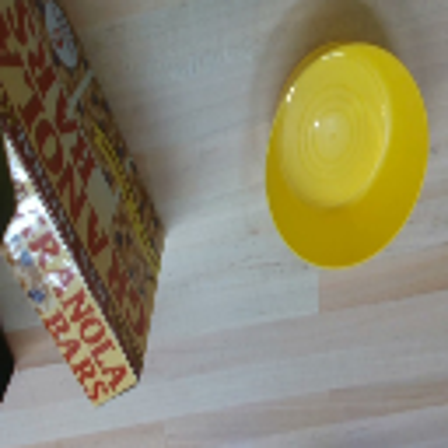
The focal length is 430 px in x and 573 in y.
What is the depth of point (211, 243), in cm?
37.0
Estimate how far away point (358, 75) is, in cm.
31.2
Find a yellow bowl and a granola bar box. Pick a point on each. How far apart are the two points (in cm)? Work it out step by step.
Yellow bowl: pixel (348, 162), depth ~ 33.5 cm
Granola bar box: pixel (106, 229), depth ~ 26.9 cm
Difference in the image plane ~ 17.3 cm
Depth difference = 33.5 - 26.9 = 6.6 cm
Distance = sqrt(difference in the image plane**2 + depth difference**2) = sqrt(17.3**2 + 6.6**2) = 18.5 cm
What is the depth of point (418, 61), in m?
0.31
